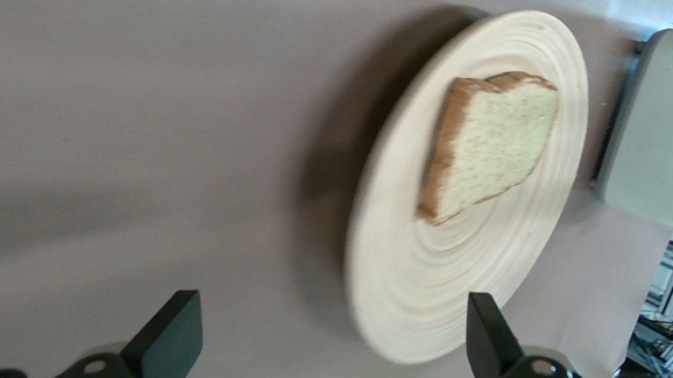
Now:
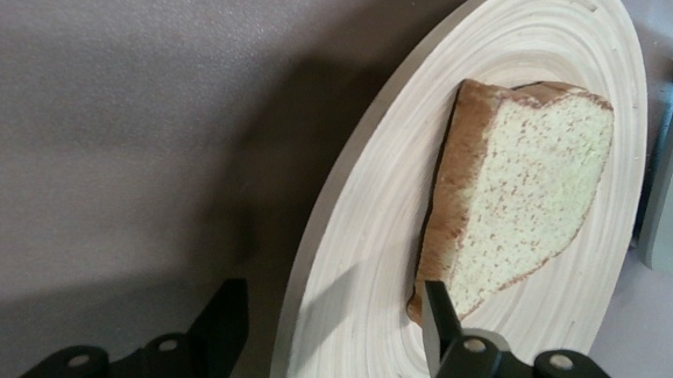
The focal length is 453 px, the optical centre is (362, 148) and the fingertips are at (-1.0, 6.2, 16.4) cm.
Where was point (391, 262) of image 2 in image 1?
[408, 181]
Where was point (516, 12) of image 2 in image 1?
[487, 37]
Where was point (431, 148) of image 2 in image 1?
[435, 116]
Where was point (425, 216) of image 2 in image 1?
[429, 155]
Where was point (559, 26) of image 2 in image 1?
[518, 40]
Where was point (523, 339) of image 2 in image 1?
[493, 242]
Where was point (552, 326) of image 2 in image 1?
[515, 234]
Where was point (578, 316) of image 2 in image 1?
[534, 229]
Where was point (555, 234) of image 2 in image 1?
[515, 170]
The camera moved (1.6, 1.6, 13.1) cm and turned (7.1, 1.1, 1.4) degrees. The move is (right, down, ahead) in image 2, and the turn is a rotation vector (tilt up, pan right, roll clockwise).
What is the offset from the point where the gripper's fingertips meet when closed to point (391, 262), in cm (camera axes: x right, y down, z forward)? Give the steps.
In image 1: (408, 181)
Lens distortion: small, but the parallax is too slight for a reliable depth
Depth ~ 18.2 cm
Right of the camera = (x - centre x) * depth / focal length = (391 - 362) * 18.2 / 453 = 1.2 cm
Down from the camera = (y - centre y) * depth / focal length = (262 - 148) * 18.2 / 453 = 4.6 cm
Offset = (right, down, depth) - fingertips = (1.2, 4.6, 18.2) - (-1.0, 6.2, 16.4) = (2.2, -1.6, 1.8) cm
Is that point where the fingertips would close? no
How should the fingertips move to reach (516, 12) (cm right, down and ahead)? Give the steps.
In image 1: (487, 37)
Lens distortion: small
Corrected for the turn = (487, 37) rotated by (-7.1, -1.1, -1.4) degrees = (473, 93)
Disparity in y = 93 - 12 = 81 px
Pixels from centre = 93 - 148 = -55 px
Depth = (focal length * move down - pixels from centre * move ahead) / disparity = (453 * 1.6 - (-55) * 13.1) / 81 = (724.8 - (-720.5)) / 81 = 1445.3 / 81 = 17.8 cm
Right of the camera = (x - centre x) * depth / focal length = (516 - 362) * 17.8 / 453 = 6.1 cm
Down from the camera = (y - centre y) * depth / focal length = (12 - 148) * 17.8 / 453 = -5.3 cm
Offset = (right, down, depth) - fingertips = (6.1, -5.3, 17.8) - (-1.0, 6.2, 16.4) = (7.1, -11.5, 1.4) cm
Is that point where the fingertips would close? no
